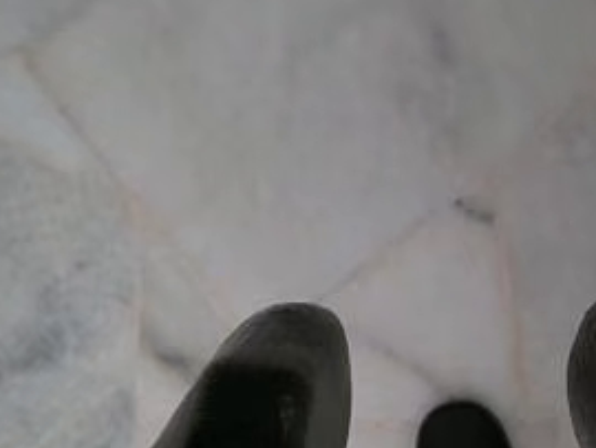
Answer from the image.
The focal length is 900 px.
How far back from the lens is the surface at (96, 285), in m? 0.733 metres.
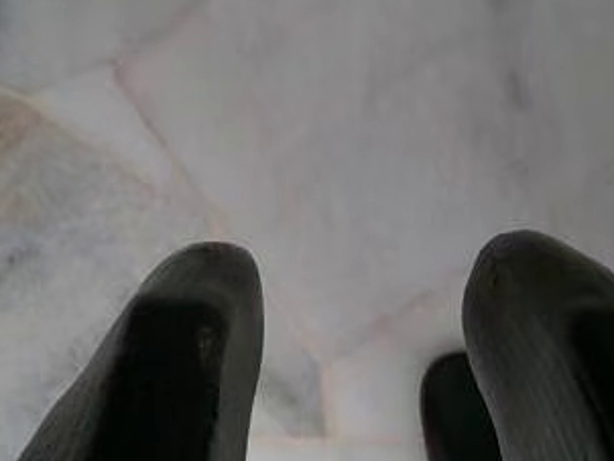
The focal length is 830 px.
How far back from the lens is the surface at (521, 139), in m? 0.674 metres.
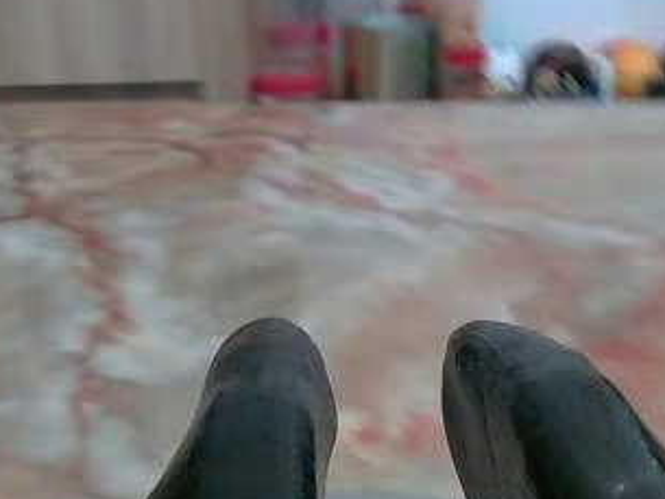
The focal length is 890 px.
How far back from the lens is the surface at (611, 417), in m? 0.074 metres.
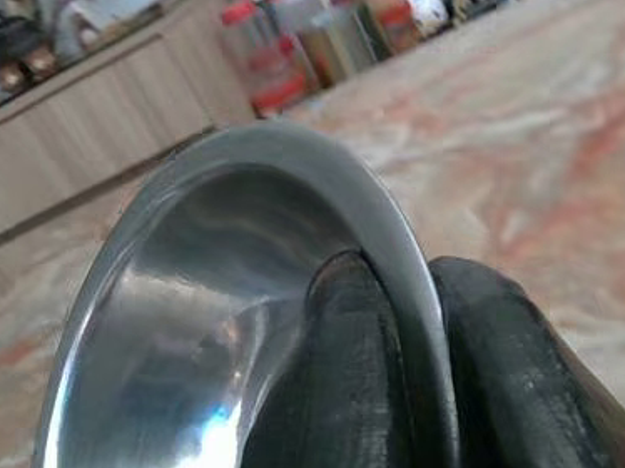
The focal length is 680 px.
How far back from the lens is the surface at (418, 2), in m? 1.367 metres.
